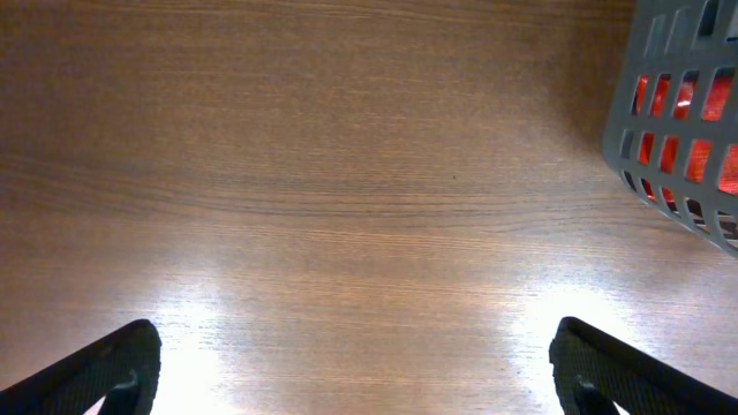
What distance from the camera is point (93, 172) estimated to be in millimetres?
331

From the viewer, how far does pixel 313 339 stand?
0.374 meters

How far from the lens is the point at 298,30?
0.293 metres

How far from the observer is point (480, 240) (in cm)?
33.8

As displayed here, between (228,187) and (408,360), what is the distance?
0.242 m

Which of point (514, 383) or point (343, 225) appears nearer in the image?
point (343, 225)

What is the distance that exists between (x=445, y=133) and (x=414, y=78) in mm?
51

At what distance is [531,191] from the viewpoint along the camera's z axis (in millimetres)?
324

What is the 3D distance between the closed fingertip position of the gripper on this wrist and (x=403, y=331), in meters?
0.288

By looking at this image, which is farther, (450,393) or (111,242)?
(450,393)

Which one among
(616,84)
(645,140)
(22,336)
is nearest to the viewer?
(645,140)

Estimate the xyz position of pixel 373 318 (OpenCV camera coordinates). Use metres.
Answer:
(0.003, 0.108, 0.365)

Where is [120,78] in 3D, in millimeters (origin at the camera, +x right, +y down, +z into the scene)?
(-207, -108, 308)

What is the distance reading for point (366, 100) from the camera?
307 millimetres

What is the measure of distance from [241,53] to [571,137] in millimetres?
279

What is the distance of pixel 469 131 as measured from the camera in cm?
31.1

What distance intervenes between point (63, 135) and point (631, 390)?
0.416m

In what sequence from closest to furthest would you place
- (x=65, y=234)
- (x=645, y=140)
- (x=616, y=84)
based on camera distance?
(x=645, y=140) < (x=616, y=84) < (x=65, y=234)

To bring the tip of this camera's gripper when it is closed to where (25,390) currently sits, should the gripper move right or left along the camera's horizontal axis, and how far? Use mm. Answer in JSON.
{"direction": "left", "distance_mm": 54}

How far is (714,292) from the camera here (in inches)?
13.59

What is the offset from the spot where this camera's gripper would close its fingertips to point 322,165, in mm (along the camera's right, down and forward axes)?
(-40, -71, 228)

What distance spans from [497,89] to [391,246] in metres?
0.160

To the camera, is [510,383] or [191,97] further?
[510,383]

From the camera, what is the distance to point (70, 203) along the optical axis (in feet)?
1.118

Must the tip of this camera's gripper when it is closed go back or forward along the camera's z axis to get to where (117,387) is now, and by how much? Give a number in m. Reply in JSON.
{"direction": "back", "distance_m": 0.026}

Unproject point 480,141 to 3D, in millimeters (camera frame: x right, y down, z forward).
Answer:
(92, -56, 313)

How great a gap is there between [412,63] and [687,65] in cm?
17.5
